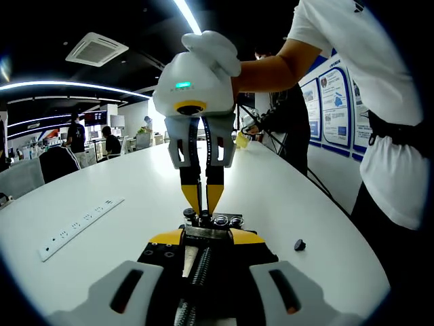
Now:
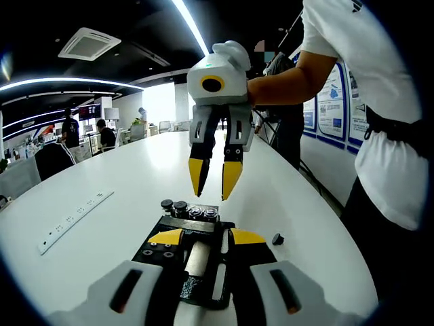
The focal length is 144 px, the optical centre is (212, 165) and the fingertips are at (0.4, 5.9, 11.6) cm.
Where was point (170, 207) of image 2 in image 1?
[193, 216]
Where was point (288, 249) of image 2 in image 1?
[308, 254]
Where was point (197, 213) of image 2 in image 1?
[223, 222]
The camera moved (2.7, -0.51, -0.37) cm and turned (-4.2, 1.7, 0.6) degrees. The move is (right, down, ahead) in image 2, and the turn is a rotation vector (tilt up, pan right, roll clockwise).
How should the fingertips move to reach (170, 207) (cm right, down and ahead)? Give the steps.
In image 1: (193, 216)
Lens distortion: small
With the camera's turn undone = (193, 216) rotated by (4.2, -1.7, -0.6) degrees = (190, 205)
Shift in x = 190 - 170 = 20 px
Pixels from centre = 190 - 212 = -22 px
Depth = (focal length · move right - pixels from centre · move ahead) / shift = (144 · 2.7 - (-22) · (-0.37)) / 20 = (388.8 - 8.14) / 20 = 380.66 / 20 = 19.0 cm
Right of the camera ≈ -5.9 cm
Down from the camera ≈ 5.9 cm
Offset = (right, down, depth) - fingertips = (-5.9, 5.9, 19.0) - (0.4, 5.9, 11.6) = (-6.3, 0.0, 7.4) cm
Between the fingers? no
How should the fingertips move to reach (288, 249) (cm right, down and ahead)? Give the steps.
In image 1: (308, 254)
Lens distortion: too large to triangulate
Depth ≈ 17.0 cm
Right of the camera ≈ 11.8 cm
Down from the camera ≈ 12.9 cm
Offset = (right, down, depth) - fingertips = (11.8, 12.9, 17.0) - (0.4, 5.9, 11.6) = (11.4, 7.0, 5.4) cm
Between the fingers? no
